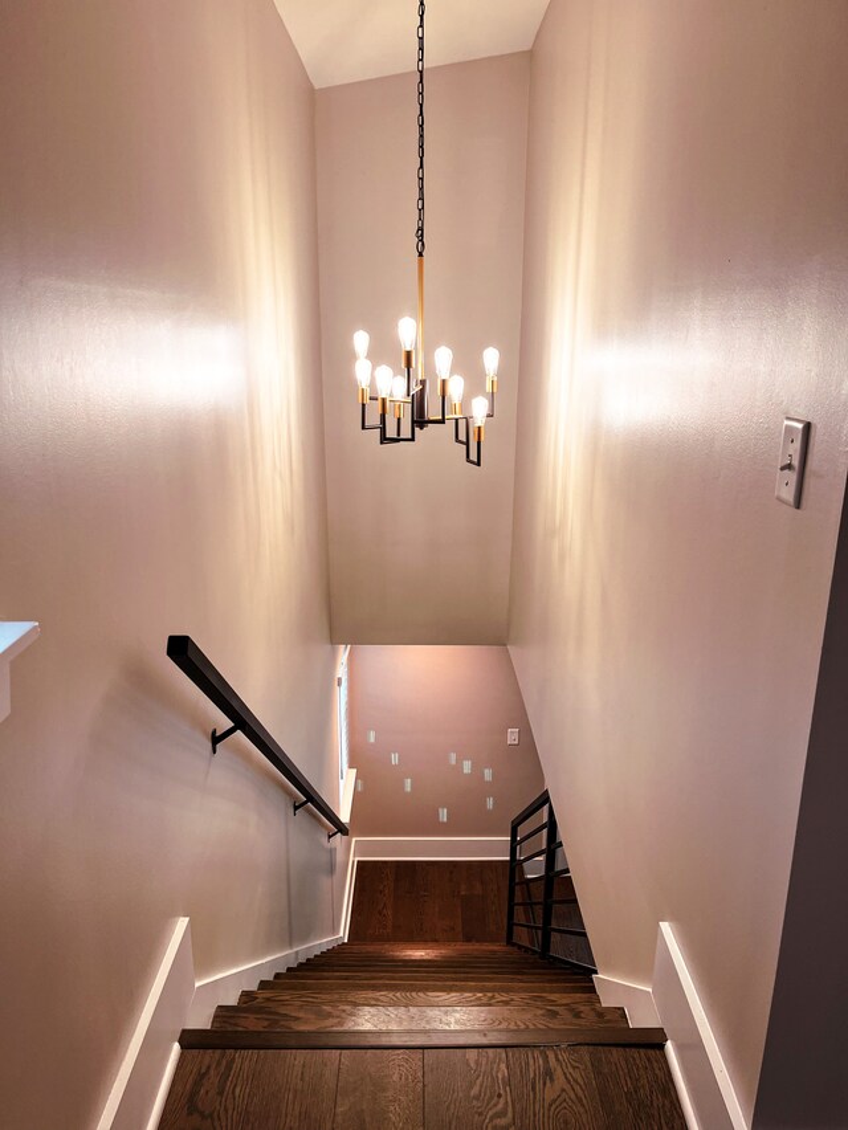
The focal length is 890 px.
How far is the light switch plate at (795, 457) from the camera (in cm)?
134.8
